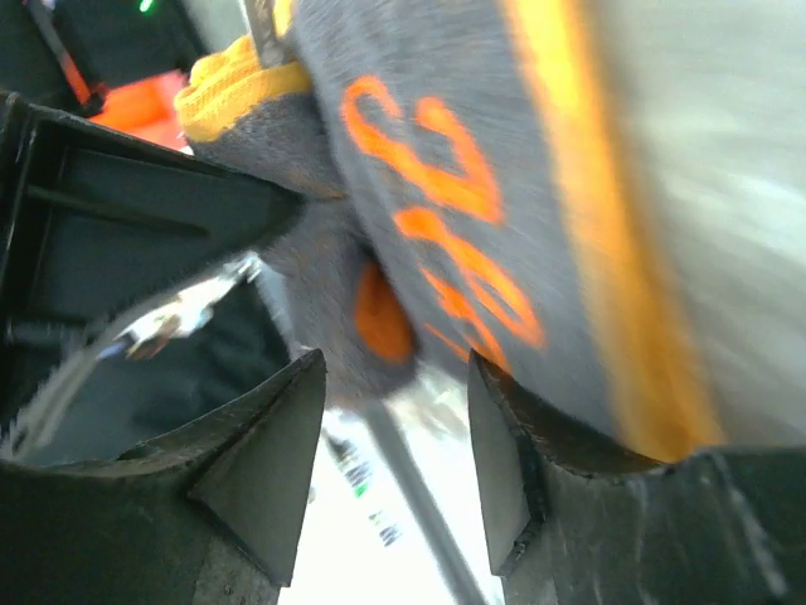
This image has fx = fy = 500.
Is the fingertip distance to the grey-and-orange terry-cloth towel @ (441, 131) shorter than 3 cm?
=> no
